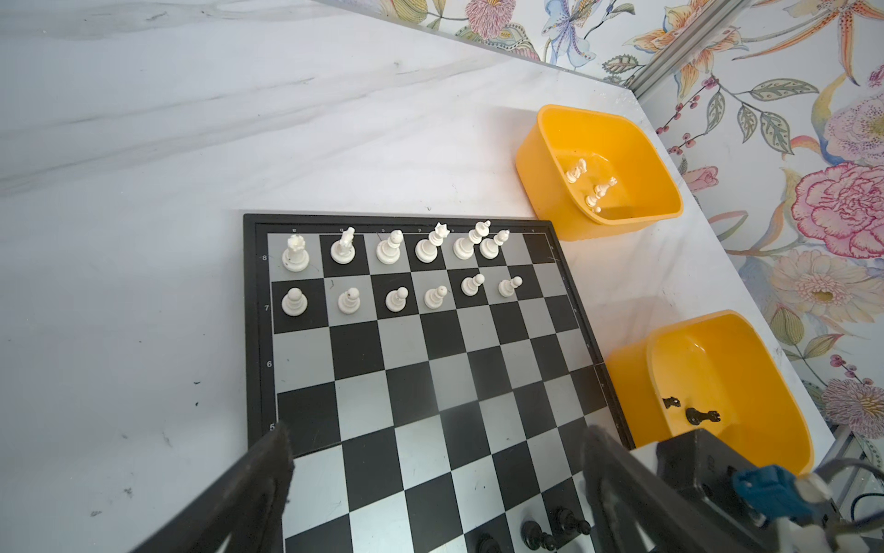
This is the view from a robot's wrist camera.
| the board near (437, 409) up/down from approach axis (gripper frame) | 106 millimetres down. |
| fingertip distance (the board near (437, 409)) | 147 millimetres. |
